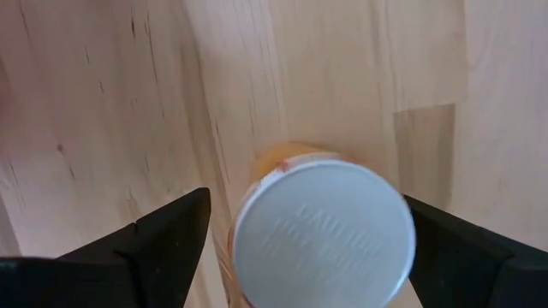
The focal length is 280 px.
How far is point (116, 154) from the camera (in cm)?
12.5
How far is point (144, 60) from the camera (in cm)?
12.1
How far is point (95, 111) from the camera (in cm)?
12.2
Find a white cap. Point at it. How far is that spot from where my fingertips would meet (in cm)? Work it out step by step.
Where the fingertips would meet: at (301, 205), depth: about 11.0 cm
White cap: at (324, 251), depth: about 6.7 cm
Forward = object depth - fingertip depth = 6.7 - 11.0 = -4.3 cm
Right of the fingertips: about 0.2 cm
Down from the fingertips: about 0.4 cm
Total distance = sqrt(forward^2 + right^2 + down^2) = sqrt((-4.3)^2 + 0.2^2 + 0.4^2) = 4.3 cm
